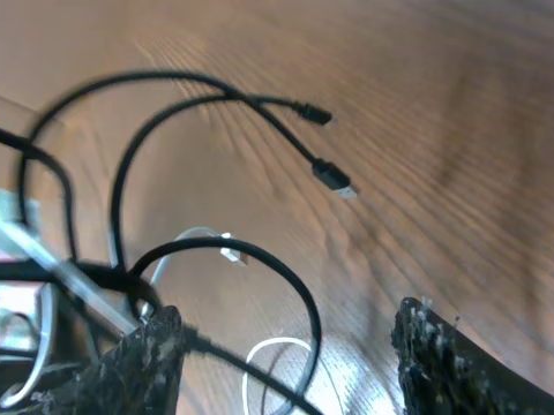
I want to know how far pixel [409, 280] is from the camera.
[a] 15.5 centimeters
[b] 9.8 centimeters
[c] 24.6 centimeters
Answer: [c] 24.6 centimeters
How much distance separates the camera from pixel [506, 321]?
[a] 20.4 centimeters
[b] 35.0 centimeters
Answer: [a] 20.4 centimeters
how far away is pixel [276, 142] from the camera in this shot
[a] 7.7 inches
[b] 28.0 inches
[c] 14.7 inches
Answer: [c] 14.7 inches
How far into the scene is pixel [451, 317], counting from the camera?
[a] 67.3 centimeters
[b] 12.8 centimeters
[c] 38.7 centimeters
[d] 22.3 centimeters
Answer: [d] 22.3 centimeters
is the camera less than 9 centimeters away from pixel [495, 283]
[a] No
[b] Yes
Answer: [a] No
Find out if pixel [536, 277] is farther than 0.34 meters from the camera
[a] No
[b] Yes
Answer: [a] No
